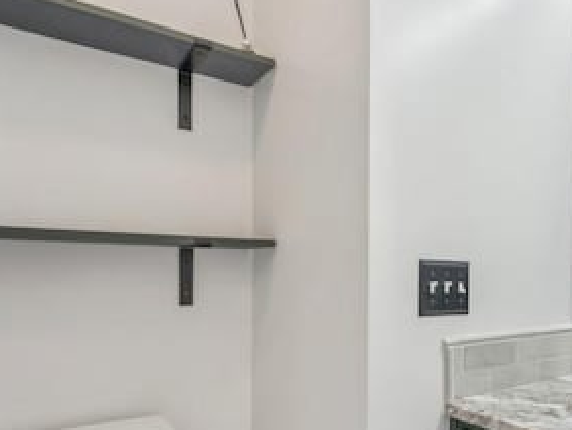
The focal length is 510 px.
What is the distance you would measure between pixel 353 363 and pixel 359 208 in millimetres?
352

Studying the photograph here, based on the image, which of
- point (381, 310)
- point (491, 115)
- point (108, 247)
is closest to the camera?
point (381, 310)

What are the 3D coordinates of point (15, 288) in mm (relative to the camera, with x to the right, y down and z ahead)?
(-676, 204, 1428)

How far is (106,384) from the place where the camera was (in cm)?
149

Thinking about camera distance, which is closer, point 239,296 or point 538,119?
point 538,119

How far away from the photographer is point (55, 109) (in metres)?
1.54

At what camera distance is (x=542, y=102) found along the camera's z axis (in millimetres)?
1423

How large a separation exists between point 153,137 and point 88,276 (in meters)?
0.45

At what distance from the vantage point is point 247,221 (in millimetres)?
1743

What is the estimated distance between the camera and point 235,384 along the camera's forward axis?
5.44ft

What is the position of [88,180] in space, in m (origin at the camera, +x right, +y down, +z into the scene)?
(-0.53, -0.08, 1.55)

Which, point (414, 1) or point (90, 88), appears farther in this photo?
point (90, 88)

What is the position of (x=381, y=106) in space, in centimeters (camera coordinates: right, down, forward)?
(22, -23, 114)

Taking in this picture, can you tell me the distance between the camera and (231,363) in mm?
1659

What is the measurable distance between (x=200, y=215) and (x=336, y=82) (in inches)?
25.2

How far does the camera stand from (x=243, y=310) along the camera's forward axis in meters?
1.70

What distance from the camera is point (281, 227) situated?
5.01 feet

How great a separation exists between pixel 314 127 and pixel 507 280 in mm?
654

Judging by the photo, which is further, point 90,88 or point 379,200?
point 90,88

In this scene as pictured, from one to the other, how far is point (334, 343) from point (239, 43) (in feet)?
3.60

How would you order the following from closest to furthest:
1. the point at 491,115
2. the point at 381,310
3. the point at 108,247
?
the point at 381,310
the point at 491,115
the point at 108,247

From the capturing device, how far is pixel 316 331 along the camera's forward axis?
129 cm

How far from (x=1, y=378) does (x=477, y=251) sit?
1.26m
